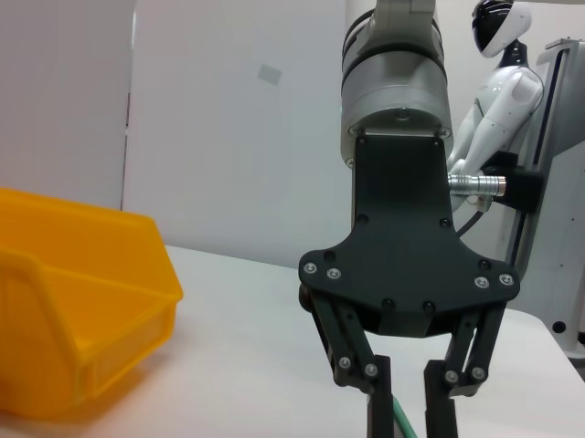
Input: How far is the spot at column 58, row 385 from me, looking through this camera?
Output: 35 cm
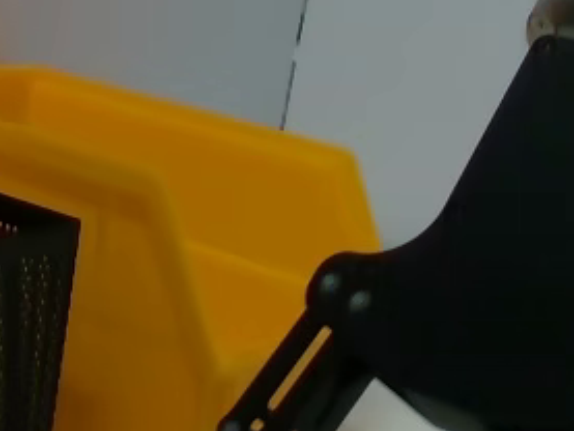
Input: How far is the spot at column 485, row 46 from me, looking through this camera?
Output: 87 cm
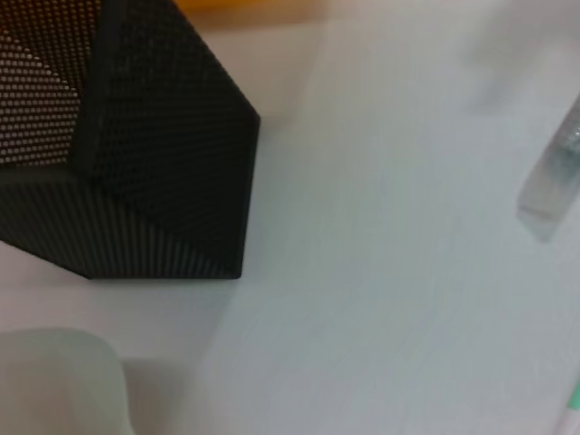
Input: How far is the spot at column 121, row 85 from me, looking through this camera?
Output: 19 cm
